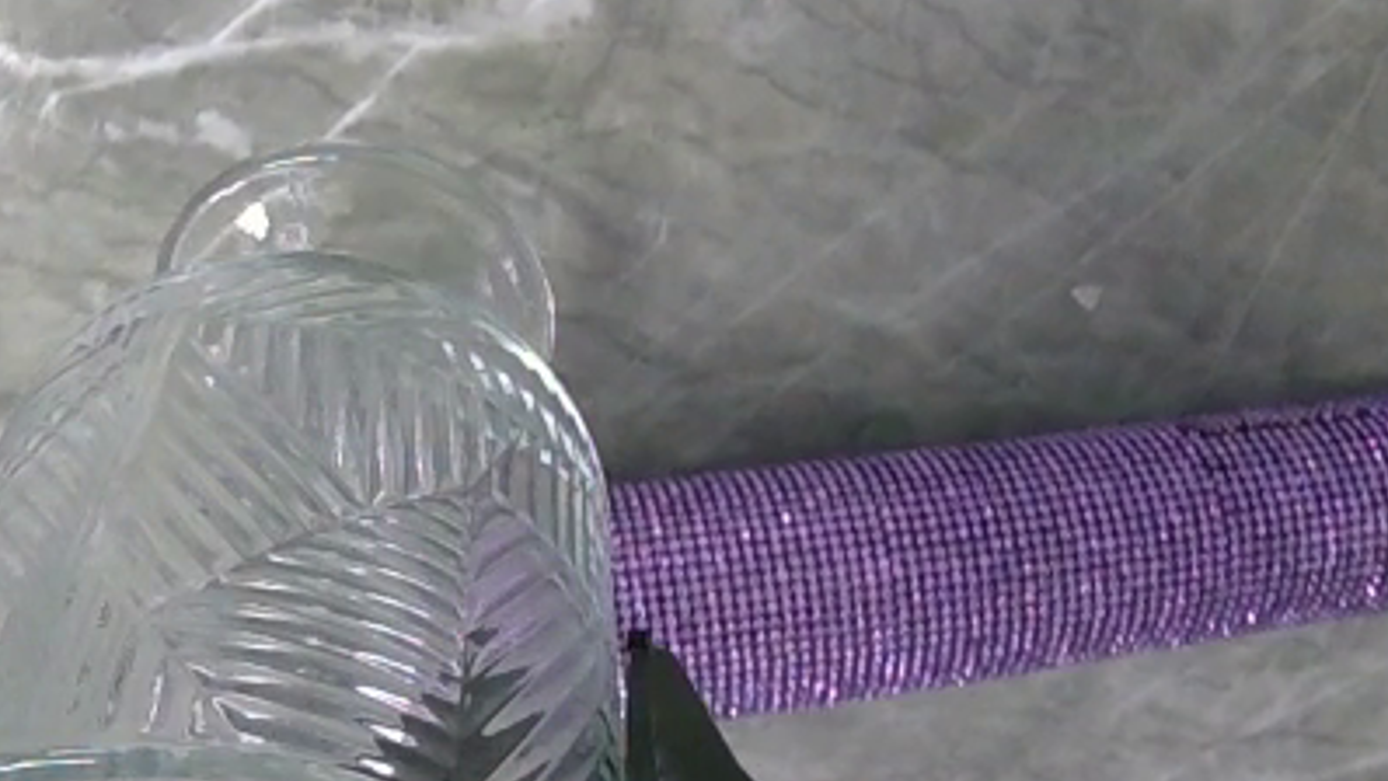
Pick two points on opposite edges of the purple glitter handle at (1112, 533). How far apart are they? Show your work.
True span ≈ 3.5 cm
Endpoints: (1101, 431), (1126, 649)
Span in pixels = √((1126 - 1101)² + (649 - 431)²) = 219 px
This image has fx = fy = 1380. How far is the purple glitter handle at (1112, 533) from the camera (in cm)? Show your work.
Distance = focal length · true span / span in pixels = 1380 · 3.5 / 219 = 22.1 cm
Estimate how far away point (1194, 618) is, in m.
0.220
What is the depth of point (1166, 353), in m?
0.237
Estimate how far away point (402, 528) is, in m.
0.124
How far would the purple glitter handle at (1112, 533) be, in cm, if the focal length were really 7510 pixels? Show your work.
Distance = focal length · true span / span in pixels = 7510 · 3.5 / 219 = 120.0 cm
